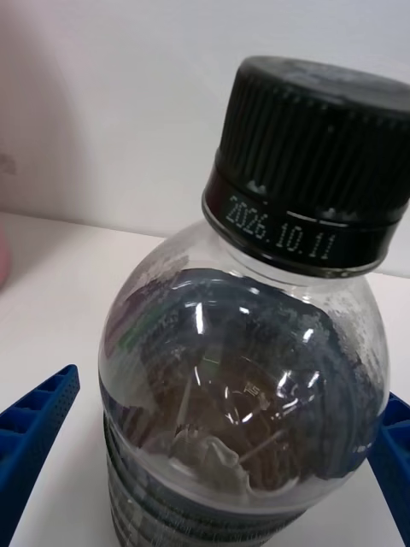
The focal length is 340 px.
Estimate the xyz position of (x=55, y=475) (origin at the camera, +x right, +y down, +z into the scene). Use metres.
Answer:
(-0.072, 0.098, 0.163)

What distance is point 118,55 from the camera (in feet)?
0.764

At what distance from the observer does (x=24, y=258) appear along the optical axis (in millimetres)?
278

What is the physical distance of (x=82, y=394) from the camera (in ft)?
0.645

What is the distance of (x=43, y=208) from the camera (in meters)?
0.322

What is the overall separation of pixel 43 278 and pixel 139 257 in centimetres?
8.1

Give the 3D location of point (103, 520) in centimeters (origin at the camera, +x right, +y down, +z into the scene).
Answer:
(-4.5, 11.3, 15.2)

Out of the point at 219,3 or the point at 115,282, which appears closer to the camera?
the point at 219,3

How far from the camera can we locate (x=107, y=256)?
0.295 metres

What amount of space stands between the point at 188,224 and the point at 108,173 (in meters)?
0.085

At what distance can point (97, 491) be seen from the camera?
0.161 meters

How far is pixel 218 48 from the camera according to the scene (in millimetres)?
226

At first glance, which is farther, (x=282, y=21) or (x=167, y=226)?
(x=167, y=226)

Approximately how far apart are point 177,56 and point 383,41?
136 millimetres

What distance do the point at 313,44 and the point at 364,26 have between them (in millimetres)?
31

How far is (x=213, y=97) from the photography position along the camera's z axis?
0.246 m

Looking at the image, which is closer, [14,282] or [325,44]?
[325,44]

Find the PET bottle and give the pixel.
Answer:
(248, 342)
